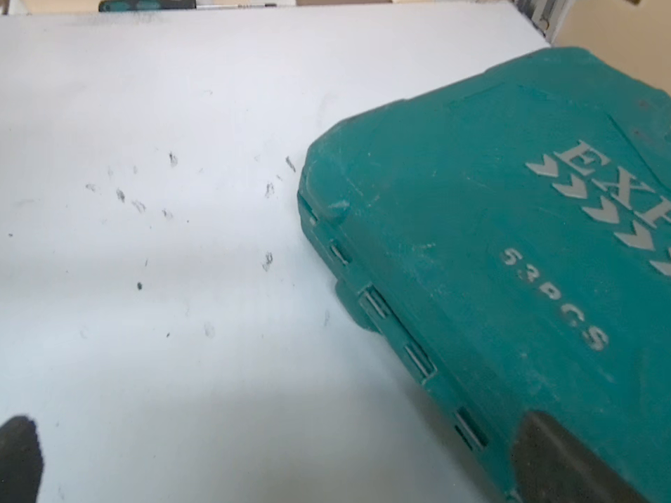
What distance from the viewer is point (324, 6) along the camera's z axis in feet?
1.402

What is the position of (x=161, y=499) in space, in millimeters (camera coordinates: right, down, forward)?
(-62, 80, 172)

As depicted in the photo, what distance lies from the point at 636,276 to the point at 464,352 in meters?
0.072

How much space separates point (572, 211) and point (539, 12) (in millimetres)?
274

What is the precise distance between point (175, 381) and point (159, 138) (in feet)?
0.501

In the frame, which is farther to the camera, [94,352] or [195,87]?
[195,87]

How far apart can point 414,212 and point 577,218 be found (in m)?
0.062

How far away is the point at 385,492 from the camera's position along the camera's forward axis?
18.5 centimetres

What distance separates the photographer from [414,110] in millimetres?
235

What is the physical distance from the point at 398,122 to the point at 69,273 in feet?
0.573

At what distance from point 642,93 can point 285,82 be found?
213mm

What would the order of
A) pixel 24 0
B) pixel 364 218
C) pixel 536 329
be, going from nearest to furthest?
1. pixel 536 329
2. pixel 364 218
3. pixel 24 0

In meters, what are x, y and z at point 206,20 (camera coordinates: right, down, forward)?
(-0.116, -0.195, 0.391)

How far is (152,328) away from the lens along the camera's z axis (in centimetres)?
20.8

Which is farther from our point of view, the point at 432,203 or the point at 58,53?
the point at 58,53

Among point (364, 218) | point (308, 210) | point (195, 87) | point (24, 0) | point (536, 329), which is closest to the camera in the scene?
point (536, 329)

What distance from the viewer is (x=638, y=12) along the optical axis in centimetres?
33.9

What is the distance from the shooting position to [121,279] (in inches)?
8.64

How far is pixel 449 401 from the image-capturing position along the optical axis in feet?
0.569

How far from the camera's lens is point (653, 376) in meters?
0.164

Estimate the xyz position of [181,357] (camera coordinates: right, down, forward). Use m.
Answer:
(-0.066, 0.042, 0.202)

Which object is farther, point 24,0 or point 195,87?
point 24,0

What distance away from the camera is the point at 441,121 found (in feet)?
0.762
